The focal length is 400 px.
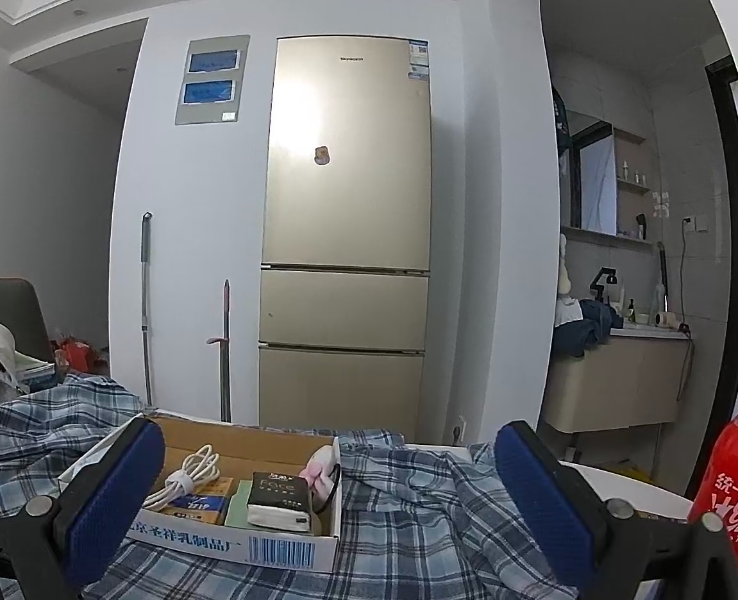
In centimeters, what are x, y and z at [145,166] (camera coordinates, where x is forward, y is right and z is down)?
(162.6, -107.3, -66.7)

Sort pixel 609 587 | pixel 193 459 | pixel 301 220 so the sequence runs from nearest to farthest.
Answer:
pixel 609 587
pixel 193 459
pixel 301 220

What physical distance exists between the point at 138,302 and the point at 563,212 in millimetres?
2105

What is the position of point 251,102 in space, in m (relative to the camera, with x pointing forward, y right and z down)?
(1.627, -0.528, -0.932)

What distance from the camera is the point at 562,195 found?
1739 mm

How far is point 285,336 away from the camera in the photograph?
3.971 feet

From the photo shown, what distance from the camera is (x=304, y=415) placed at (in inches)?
48.32

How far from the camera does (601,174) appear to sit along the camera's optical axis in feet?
5.812

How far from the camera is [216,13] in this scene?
157.5cm

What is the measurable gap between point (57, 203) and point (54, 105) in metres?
0.868

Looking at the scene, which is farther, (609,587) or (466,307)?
(466,307)

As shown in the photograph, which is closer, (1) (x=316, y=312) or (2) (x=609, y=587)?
(2) (x=609, y=587)

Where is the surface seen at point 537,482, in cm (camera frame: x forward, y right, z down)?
(8.4, 4.3, 4.4)

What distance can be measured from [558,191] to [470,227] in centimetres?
44.3

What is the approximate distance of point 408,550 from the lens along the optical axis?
285 millimetres

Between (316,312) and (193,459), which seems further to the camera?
(316,312)

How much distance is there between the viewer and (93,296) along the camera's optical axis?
299.6 centimetres

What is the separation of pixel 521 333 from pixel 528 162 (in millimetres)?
604

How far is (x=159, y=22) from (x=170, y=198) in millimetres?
1102

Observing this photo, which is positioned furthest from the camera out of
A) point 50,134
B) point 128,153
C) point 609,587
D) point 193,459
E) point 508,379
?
point 50,134

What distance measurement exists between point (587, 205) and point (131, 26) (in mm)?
2808

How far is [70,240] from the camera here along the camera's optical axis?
2.642m

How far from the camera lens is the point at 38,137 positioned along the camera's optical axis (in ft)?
6.843
